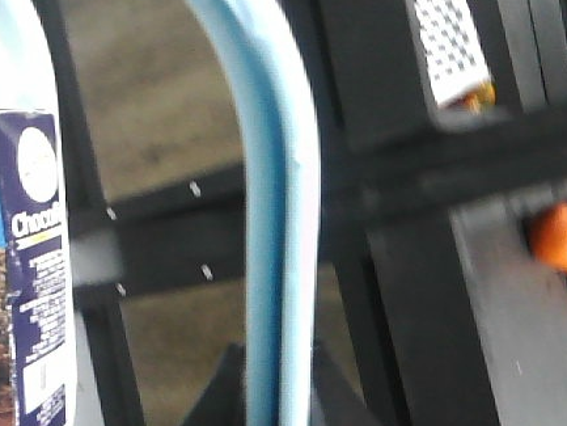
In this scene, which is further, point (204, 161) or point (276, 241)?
point (204, 161)

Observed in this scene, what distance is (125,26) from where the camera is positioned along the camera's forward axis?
1.17 m

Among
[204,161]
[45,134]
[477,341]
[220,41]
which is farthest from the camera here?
[204,161]

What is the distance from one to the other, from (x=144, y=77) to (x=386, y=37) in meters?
0.53

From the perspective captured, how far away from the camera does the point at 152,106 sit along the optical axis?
1.15 metres

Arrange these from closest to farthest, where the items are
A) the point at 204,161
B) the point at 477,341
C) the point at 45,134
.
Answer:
the point at 45,134
the point at 477,341
the point at 204,161

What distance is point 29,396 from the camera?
9.87 inches

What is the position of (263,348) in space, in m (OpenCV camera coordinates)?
(-0.003, 0.018, 0.086)

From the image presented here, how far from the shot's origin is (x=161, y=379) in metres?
1.20

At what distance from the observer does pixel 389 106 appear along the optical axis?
0.78 meters

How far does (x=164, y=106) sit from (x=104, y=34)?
0.693ft

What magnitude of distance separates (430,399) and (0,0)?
64.3 cm

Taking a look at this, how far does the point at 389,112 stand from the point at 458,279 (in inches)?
8.45

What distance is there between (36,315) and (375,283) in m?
0.58

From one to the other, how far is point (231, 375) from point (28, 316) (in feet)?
0.57

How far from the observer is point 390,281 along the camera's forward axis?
2.541 feet

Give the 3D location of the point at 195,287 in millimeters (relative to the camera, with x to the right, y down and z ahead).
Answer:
(-147, 125, 1076)

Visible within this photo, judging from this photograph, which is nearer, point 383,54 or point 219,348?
point 383,54

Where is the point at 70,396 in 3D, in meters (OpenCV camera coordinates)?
(-0.093, 0.080, 0.281)

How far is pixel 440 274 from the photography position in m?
0.74

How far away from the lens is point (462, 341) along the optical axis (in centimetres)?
72.0

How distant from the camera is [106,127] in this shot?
4.056ft

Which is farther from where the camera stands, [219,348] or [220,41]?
[219,348]
